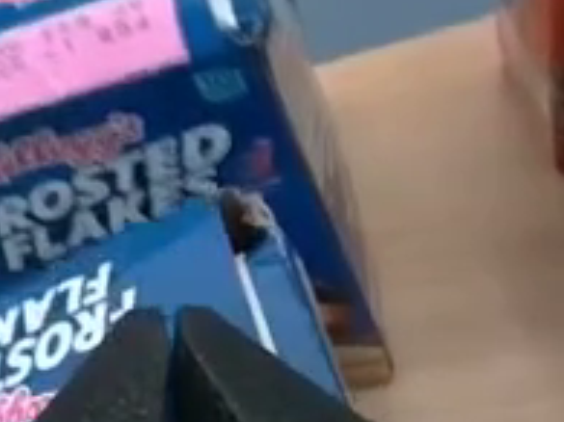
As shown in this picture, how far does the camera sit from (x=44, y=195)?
156 mm

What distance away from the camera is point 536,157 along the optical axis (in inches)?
10.07

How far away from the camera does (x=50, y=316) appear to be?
116 mm

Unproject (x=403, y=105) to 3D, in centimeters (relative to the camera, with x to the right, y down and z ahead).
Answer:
(3.2, -3.0, 27.3)

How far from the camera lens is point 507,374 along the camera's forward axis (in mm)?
228

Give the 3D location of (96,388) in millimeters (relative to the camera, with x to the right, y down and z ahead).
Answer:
(-16, 16, 81)

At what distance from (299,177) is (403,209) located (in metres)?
0.10

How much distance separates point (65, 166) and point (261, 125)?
3.3 centimetres

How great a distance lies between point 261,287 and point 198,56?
0.04 m

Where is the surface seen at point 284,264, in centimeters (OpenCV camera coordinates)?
(0.0, 0.7, 11.8)

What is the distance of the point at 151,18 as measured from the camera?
135 mm

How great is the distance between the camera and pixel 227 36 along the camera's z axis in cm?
13.4

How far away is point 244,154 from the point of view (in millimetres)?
154

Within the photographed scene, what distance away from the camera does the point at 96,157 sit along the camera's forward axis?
15.0cm

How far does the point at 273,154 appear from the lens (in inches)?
6.12
